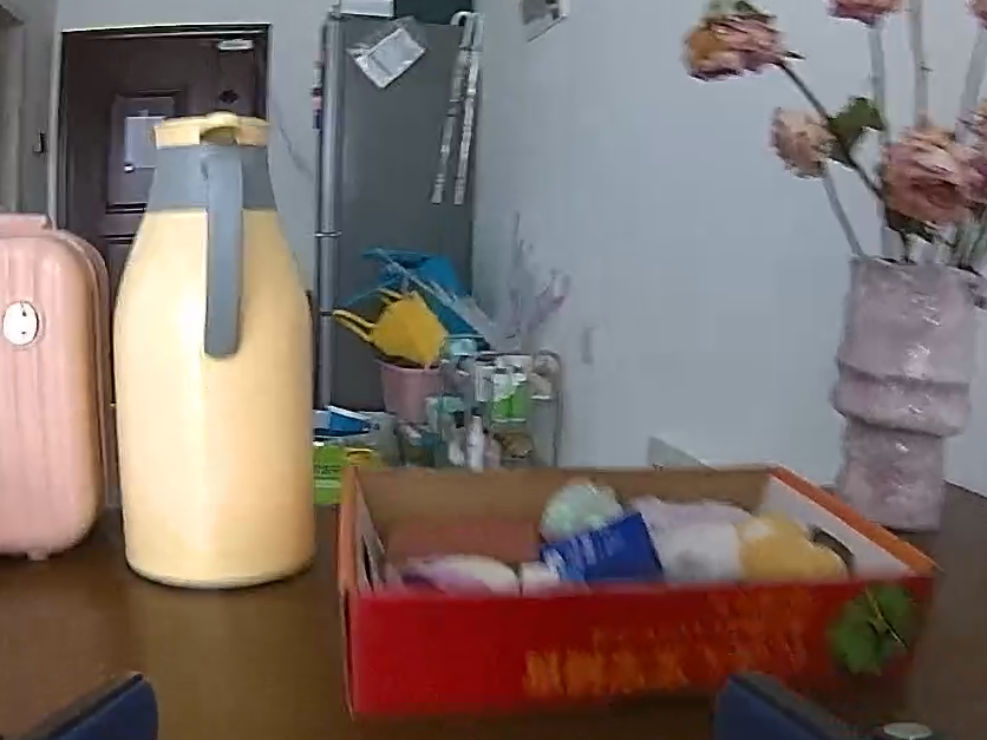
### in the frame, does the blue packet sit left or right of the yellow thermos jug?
Right

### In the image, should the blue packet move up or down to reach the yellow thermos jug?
Up

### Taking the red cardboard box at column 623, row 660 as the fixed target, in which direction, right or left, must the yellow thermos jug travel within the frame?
Right

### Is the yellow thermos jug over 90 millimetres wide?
Yep

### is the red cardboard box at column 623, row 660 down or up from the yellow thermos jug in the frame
Down

